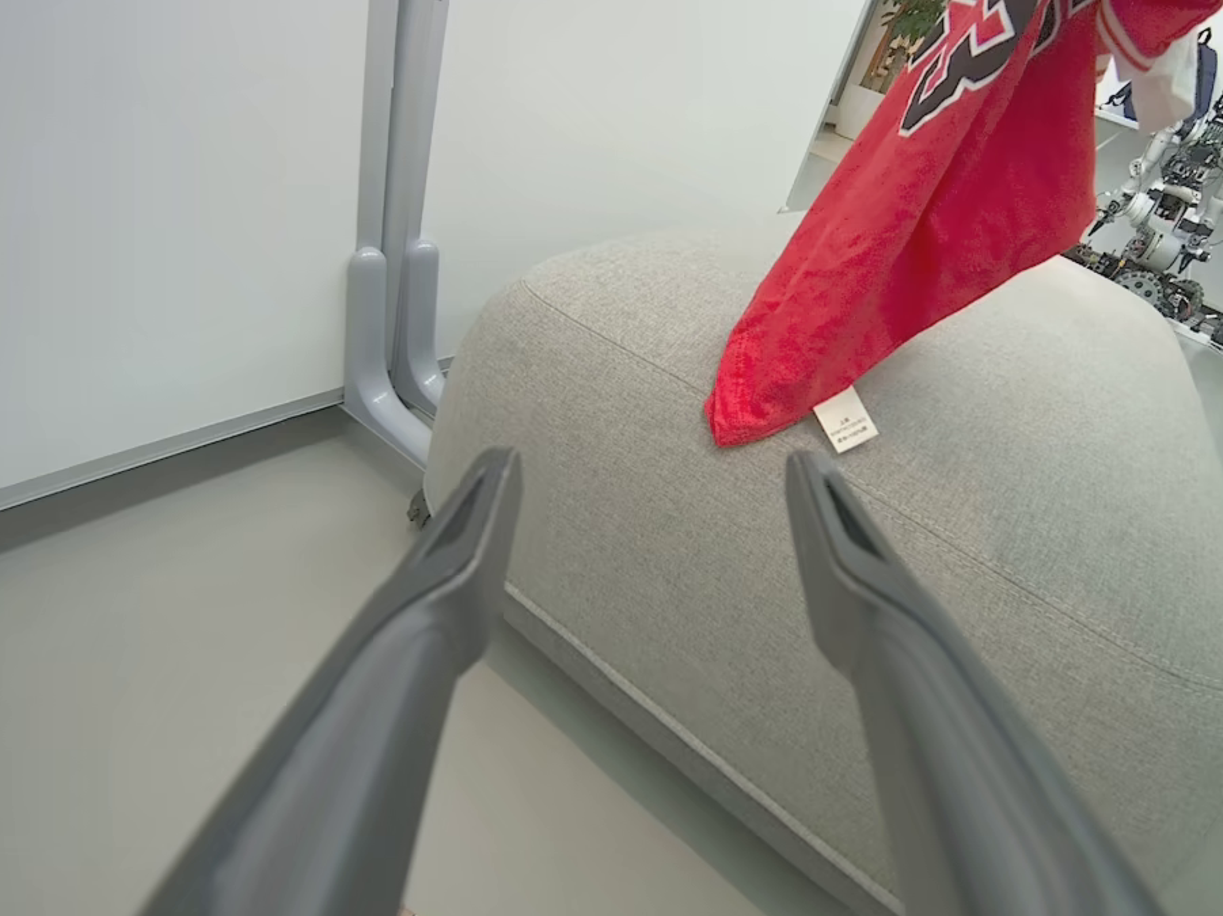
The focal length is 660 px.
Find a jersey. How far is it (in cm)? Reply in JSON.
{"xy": [933, 212], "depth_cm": 34.1}
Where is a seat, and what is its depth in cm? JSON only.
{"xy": [652, 471], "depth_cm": 41.8}
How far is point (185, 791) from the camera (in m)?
0.450
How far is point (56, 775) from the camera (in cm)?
43.1
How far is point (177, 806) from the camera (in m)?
0.441
